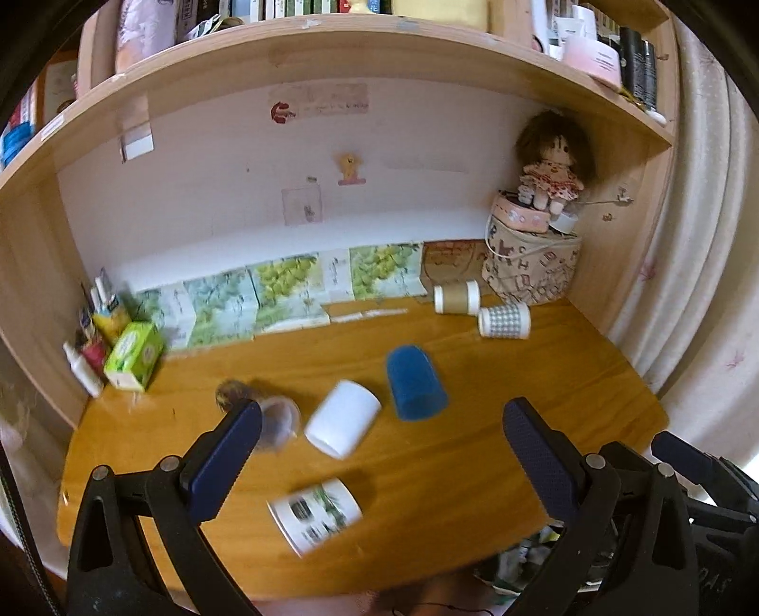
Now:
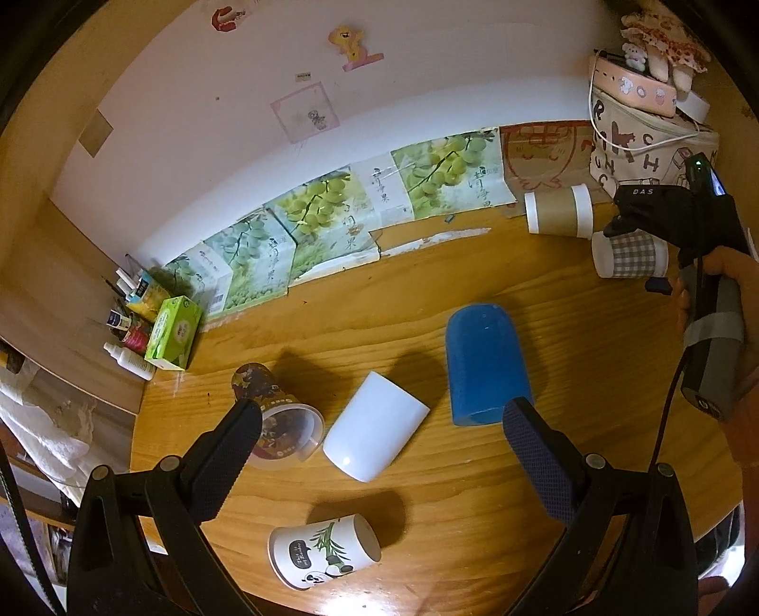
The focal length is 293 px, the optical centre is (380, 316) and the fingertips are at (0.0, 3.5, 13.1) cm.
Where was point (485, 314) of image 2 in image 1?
[414, 351]
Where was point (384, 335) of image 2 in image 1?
[336, 370]
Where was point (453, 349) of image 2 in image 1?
[394, 372]
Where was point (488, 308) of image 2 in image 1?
[415, 348]
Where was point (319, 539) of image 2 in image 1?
[314, 493]
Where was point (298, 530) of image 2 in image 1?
[292, 494]
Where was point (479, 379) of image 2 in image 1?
[414, 390]
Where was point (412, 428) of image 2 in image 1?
[371, 420]
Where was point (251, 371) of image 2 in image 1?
[236, 384]
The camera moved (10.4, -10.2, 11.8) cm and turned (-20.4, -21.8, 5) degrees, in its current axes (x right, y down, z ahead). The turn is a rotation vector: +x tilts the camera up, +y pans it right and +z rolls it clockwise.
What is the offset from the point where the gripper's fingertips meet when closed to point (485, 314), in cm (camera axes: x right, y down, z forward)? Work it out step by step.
Match in image 1: (414, 351)
Lens distortion: small
Corrected for the turn = (414, 351) rotated by (20.4, 21.8, -5) degrees = (541, 232)
Shift in y = 232 - 314 = -82 px
Pixels from centre = 232 - 316 = -84 px
Depth = (focal length * move down - pixels from centre * move ahead) / shift = (293 * (-10.2) - (-84) * 11.8) / (-82) = (-2988.6 - (-991.2)) / (-82) = -1997.4 / (-82) = 24.4 cm
Right of the camera: about 9.2 cm
Down from the camera: about -0.2 cm
Offset = (right, down, depth) - fingertips = (9.2, -0.2, 24.4) - (0.0, 3.5, 13.1) = (9.2, -3.7, 11.3) cm
If I closed now, would that point be between the fingertips? no
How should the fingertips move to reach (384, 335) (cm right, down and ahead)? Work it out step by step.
Match in image 1: (336, 370)
Lens distortion: small
Corrected for the turn = (336, 370) rotated by (20.4, 21.8, -5) degrees = (450, 262)
Shift in y = 262 - 335 = -73 px
Pixels from centre = 262 - 316 = -54 px
Depth = (focal length * move down - pixels from centre * move ahead) / shift = (293 * (-10.2) - (-54) * 11.8) / (-73) = (-2988.6 - (-637.2)) / (-73) = -2351.4 / (-73) = 32.2 cm
Right of the camera = (x - centre x) * depth / focal length = (384 - 380) * 32.2 / 293 = 0.4 cm
Down from the camera = (y - centre y) * depth / focal length = (335 - 316) * 32.2 / 293 = 2.1 cm
Offset = (right, down, depth) - fingertips = (0.4, 2.1, 32.2) - (0.0, 3.5, 13.1) = (0.4, -1.4, 19.1) cm
If I closed now, would that point be between the fingertips? no
